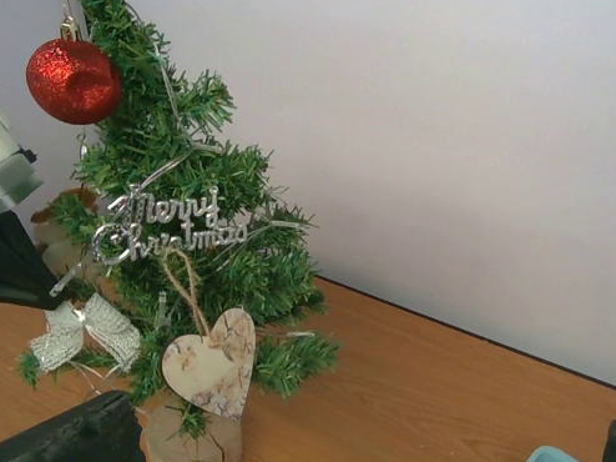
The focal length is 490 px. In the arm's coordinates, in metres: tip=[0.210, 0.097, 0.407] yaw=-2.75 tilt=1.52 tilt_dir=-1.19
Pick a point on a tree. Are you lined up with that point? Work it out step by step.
Tree: at (263, 275)
Going straight down, the gripper lands: below the picture
Error right in the picture ≈ -0.069 m
Error up in the picture ≈ 0.234 m
Picture right, in the arm's axes = (cos(yaw), sin(yaw)) = (cos(-2.75), sin(-2.75)) = (-0.924, -0.382)
Picture up, in the arm's axes = (-sin(yaw), cos(yaw)) = (0.382, -0.924)
Move = error right * picture right + error up * picture up = -0.069 * (-0.924, -0.382) + 0.234 * (0.382, -0.924) = (0.153, -0.190) m
Goal = tip + move = (0.210, 0.097) + (0.153, -0.190) = (0.363, -0.093) m
Length of the move = sqrt(0.153^2 + (-0.190)^2) = 0.244 m
Lined up (within 0.02 m)? 0.244 >= 0.02, so no
